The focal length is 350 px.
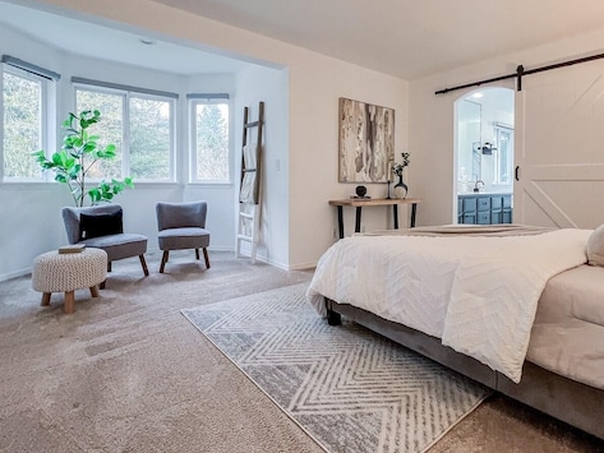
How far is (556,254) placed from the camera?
1.57m

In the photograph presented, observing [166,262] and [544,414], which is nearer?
[544,414]

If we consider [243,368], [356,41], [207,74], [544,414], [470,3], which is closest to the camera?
[544,414]

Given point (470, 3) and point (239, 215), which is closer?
point (470, 3)

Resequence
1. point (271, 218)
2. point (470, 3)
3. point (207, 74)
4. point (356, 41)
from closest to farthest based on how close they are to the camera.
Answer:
1. point (470, 3)
2. point (356, 41)
3. point (271, 218)
4. point (207, 74)

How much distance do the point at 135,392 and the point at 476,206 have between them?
5031 millimetres

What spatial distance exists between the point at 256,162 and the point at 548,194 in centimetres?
333

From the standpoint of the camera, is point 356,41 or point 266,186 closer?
point 356,41

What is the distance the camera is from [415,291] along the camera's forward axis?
68.8 inches

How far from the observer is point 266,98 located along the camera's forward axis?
415 centimetres

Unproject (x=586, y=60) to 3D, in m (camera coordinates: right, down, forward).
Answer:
(2.85, -1.67, 3.34)

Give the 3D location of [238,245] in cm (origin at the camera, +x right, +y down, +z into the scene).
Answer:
(-85, 23, 462)

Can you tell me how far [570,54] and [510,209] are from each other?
9.92 ft

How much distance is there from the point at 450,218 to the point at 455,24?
2.41 meters

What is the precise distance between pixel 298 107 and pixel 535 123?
8.67ft

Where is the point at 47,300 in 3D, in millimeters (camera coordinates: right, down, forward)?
(-2044, 583, 2828)

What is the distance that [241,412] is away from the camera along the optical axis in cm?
155

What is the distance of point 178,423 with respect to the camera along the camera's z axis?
4.88ft

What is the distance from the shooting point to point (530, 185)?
3.89m

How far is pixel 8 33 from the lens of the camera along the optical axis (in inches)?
135

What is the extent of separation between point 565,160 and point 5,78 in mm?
5965

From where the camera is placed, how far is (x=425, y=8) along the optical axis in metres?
2.85

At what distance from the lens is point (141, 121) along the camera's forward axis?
4.83m
